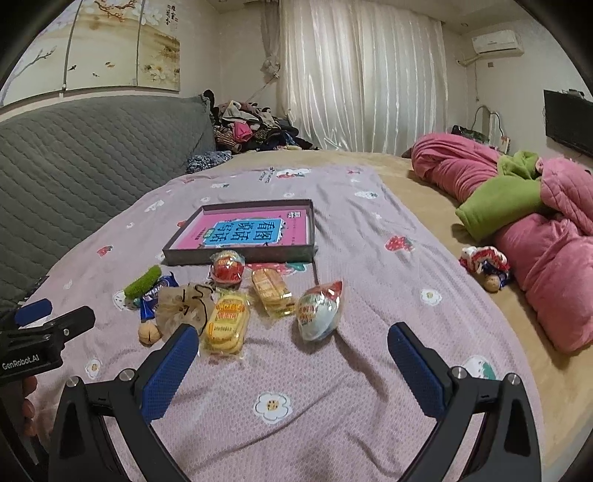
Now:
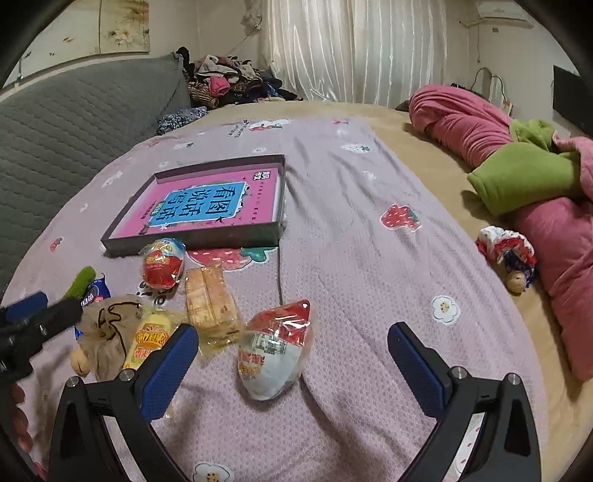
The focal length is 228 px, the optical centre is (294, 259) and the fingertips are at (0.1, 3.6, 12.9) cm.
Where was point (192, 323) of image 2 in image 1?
[262, 299]
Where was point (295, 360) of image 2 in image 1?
[334, 312]
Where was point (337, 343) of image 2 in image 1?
[358, 314]
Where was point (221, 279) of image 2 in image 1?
[278, 275]
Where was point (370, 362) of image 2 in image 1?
[380, 325]
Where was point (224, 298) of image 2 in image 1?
[284, 284]
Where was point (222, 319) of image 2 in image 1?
[284, 295]
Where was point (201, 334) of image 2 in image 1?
[267, 306]
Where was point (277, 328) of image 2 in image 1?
[324, 292]
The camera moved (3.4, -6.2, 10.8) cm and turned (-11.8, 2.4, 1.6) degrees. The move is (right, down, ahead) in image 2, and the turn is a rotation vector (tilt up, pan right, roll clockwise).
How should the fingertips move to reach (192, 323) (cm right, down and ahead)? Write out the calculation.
In image 1: (262, 299)
Lens distortion: too large to triangulate
Depth by eye ≈ 17.0 cm
Right of the camera ≈ -8.4 cm
Down from the camera ≈ 5.3 cm
Offset = (right, down, depth) − fingertips = (-8.4, 5.3, 17.0) − (0.1, 3.6, 12.9) = (-8.5, 1.7, 4.1) cm
Between the fingers? no
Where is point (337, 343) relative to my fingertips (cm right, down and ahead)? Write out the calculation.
In image 1: (358, 314)
Lens distortion: small
Corrected for the turn = (358, 314) rotated by (11.8, -2.4, -1.6) degrees = (347, 264)
Disparity in y = 264 − 343 = -79 px
Pixels from centre = 264 − 259 = 5 px
Depth = (focal length × move down − pixels from centre × move ahead) / disparity = (228 × (-6.2) − 5 × 10.8) / (-79) = (-1413.6 − 54) / (-79) = -1467.6 / (-79) = 18.6 cm
Right of the camera ≈ 3.8 cm
Down from the camera ≈ 7.2 cm
Offset = (right, down, depth) − fingertips = (3.8, 7.2, 18.6) − (0.1, 3.6, 12.9) = (3.7, 3.6, 5.7) cm
Between the fingers? no
